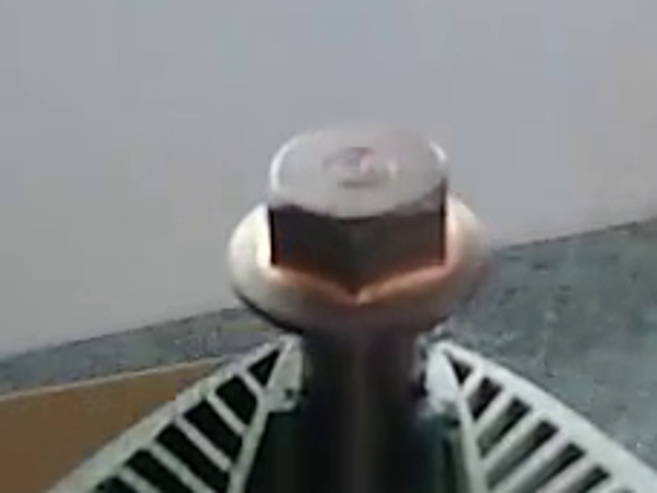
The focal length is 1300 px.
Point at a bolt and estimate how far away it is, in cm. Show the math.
Position in the image: (352, 197)
Edges: (266, 211), (445, 211)
Apparent size = 445 - 266 = 179 px
Actual size ≈ 1.4 cm
Distance = focal length · actual size / apparent size = 1300 · 1.4 / 179 = 10.2 cm
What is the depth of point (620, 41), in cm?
66.8
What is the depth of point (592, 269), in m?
0.655
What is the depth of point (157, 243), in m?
0.569
